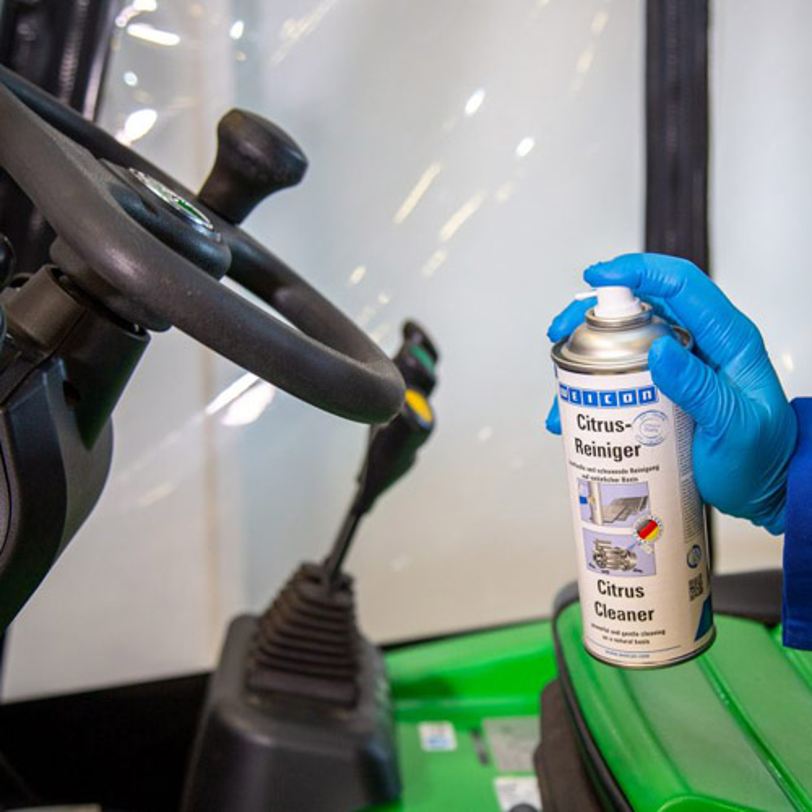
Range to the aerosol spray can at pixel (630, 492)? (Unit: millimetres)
1084 millimetres
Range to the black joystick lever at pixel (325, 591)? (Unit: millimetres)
1485 millimetres
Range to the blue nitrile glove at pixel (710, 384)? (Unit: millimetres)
1082 millimetres
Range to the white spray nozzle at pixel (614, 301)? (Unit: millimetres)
1084 millimetres
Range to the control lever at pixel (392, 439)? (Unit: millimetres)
1467 millimetres
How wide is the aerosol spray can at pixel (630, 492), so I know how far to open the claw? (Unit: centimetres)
7.2 centimetres
